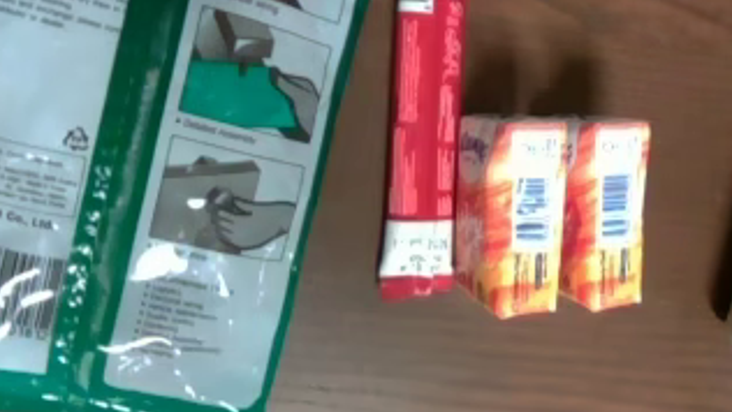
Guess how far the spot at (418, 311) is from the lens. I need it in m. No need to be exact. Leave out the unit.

0.33

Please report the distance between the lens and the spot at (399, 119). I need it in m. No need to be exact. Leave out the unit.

0.30

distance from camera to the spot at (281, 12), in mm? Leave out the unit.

285

